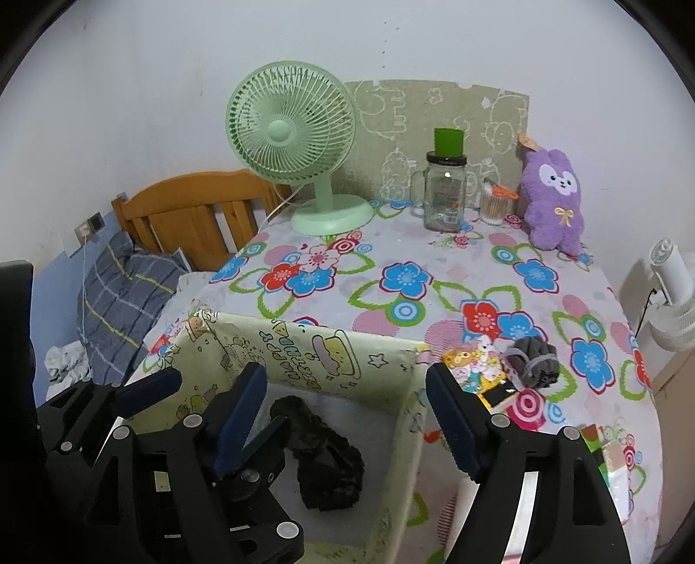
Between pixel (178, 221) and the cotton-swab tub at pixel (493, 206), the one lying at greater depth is pixel (178, 221).
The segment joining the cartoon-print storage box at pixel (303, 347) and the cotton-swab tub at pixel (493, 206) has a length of 46.3 cm.
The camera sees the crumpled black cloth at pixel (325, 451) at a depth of 16.5 cm.
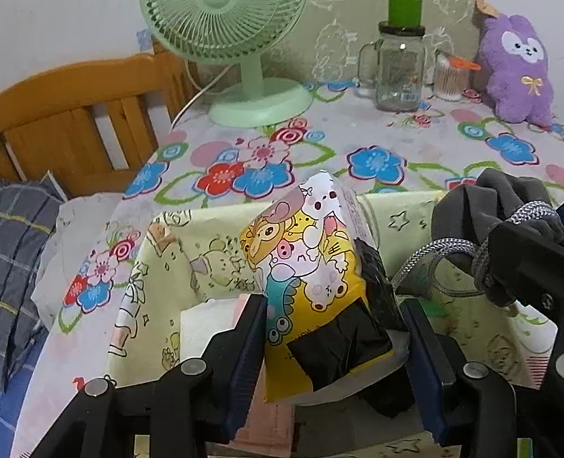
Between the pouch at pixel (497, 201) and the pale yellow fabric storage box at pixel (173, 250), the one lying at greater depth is the pale yellow fabric storage box.
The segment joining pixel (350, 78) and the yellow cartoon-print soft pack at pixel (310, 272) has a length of 59.2 cm.
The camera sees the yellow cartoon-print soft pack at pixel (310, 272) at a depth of 11.0 cm.
